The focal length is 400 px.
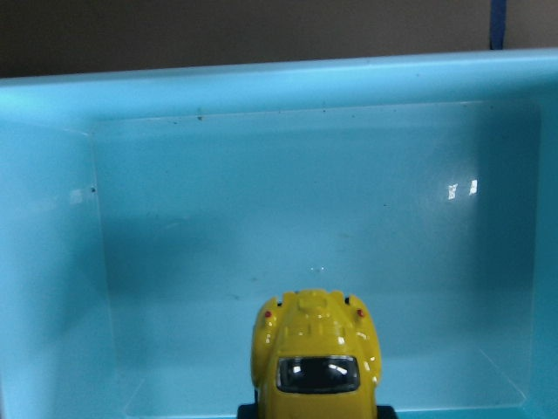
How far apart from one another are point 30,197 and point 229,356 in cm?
16.7

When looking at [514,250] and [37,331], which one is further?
[514,250]

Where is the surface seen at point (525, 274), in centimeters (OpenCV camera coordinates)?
(17.0, 4.6, 27.9)

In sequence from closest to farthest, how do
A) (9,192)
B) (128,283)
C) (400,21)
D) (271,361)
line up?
1. (271,361)
2. (9,192)
3. (400,21)
4. (128,283)

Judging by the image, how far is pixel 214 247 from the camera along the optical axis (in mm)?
282

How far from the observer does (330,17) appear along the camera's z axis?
10.28 inches

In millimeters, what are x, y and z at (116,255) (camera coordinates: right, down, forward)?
(-116, 33, 285)

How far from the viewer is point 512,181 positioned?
270mm

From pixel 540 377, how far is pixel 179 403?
259 mm

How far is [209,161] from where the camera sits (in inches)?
10.80

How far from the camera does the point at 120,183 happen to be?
0.913ft

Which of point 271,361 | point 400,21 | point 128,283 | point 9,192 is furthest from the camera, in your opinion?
point 128,283

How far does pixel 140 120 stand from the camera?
0.272m

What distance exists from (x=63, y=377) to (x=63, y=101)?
0.161 meters

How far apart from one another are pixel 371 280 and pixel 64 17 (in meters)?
0.273

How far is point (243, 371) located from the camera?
29.3 cm

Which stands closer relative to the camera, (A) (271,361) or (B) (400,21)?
(A) (271,361)

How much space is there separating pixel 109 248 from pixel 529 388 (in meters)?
0.319

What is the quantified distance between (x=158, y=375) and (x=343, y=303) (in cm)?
20.5

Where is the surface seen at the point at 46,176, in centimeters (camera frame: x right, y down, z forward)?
(-13.6, -1.8, 23.5)

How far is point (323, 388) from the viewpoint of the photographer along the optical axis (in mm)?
123

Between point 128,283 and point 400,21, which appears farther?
point 128,283

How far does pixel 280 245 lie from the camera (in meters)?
0.280
